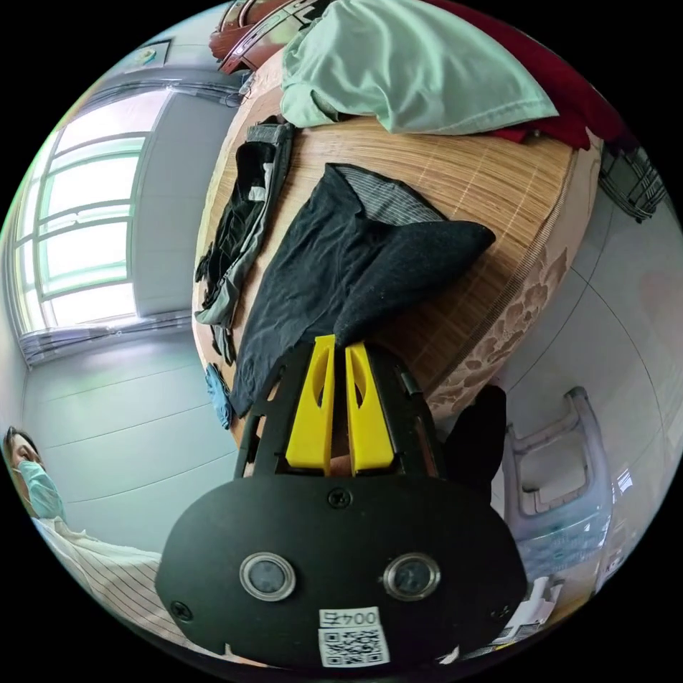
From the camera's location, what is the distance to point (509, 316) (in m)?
0.19

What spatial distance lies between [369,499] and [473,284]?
24.5cm

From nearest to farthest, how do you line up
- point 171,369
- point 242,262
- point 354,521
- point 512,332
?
point 354,521
point 512,332
point 242,262
point 171,369

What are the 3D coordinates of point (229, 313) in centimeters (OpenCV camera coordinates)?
(-41.3, -10.4, 67.2)

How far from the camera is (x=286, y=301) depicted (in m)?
0.42

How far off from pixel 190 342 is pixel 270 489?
8.960 feet

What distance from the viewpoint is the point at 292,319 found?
1.364 feet

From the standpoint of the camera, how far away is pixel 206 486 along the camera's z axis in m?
1.10

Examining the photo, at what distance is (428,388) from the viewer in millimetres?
265

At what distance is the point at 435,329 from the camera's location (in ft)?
0.80

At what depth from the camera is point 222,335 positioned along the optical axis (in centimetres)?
75.9

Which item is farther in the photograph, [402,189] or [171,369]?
[171,369]

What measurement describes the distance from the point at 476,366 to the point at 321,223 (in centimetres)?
35.4

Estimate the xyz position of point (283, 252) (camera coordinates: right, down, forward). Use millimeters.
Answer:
(-131, -201, 414)

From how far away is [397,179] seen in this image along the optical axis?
0.772 feet

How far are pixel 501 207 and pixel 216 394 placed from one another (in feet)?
4.36

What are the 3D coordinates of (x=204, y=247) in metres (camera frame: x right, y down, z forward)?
(-0.859, -0.591, 1.010)

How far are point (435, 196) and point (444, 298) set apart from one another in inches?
5.51

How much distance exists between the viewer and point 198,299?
1.22 m

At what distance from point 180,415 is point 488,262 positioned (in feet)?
7.25

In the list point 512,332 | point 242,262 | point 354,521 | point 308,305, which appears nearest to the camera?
point 354,521

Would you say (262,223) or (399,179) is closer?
(399,179)

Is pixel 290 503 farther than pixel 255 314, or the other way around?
pixel 255 314
